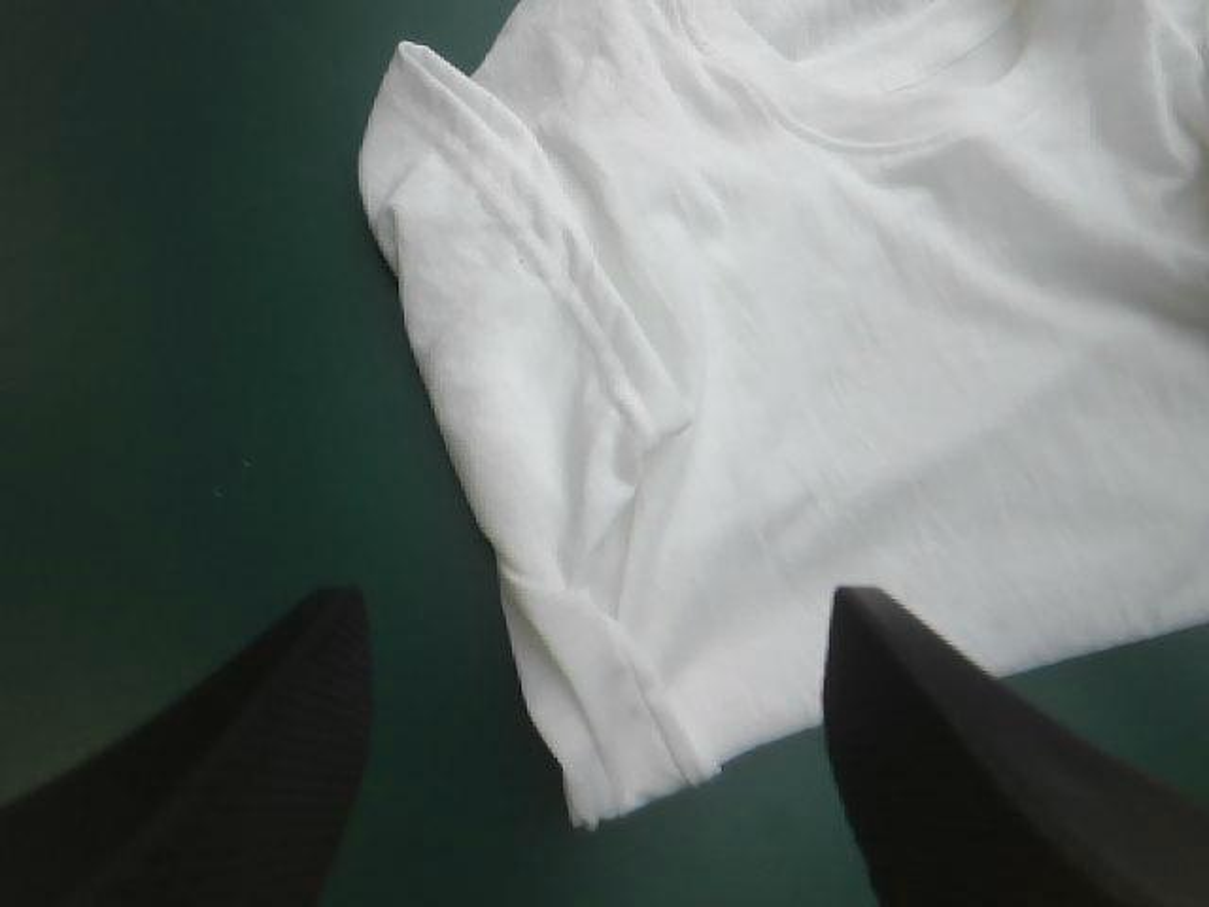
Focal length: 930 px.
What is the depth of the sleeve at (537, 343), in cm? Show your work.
True span ~ 27.8 cm
Edges: (445, 63), (682, 784)
Apparent span = sqrt((682 - 445)**2 + (784 - 63)**2) = 759 px
Depth = focal length * true span / apparent span = 930 * 27.8 / 759 = 34.1 cm
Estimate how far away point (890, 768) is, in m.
0.098
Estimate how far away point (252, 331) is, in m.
0.337
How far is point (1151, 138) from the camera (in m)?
0.374
